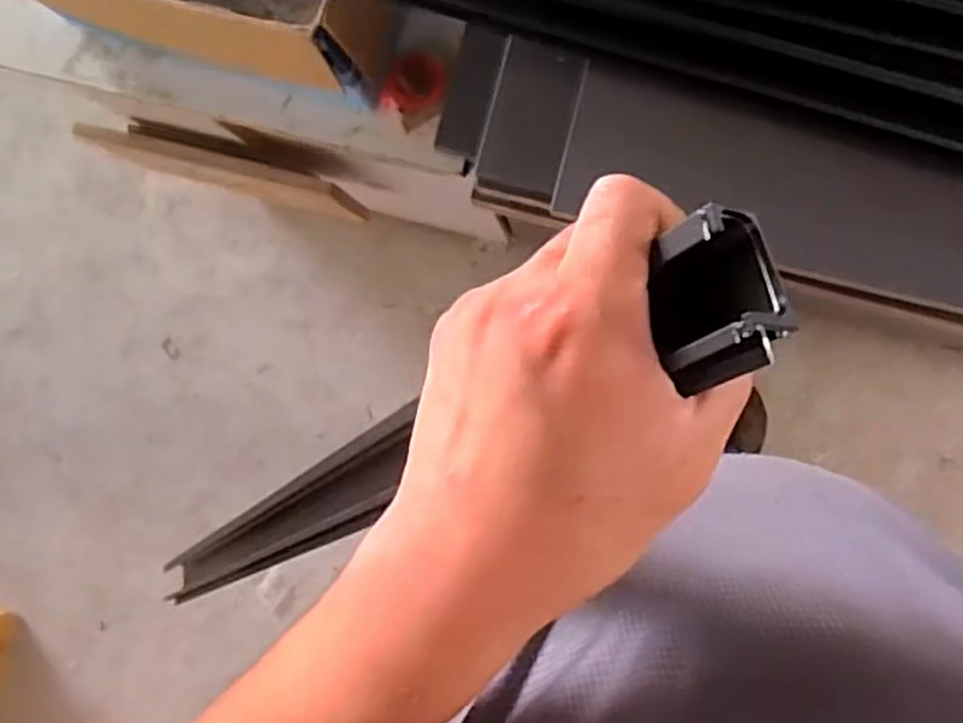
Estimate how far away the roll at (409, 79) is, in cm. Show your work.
Endpoints: (384, 82), (446, 82)
Physical size ≈ 6.0 cm
Size in pixels = 446 − 384 = 62 px
Focal length ≈ 760 px
Distance = focal length × physical size / size in pixels = 760 × 6.0 / 62 = 73.5 cm
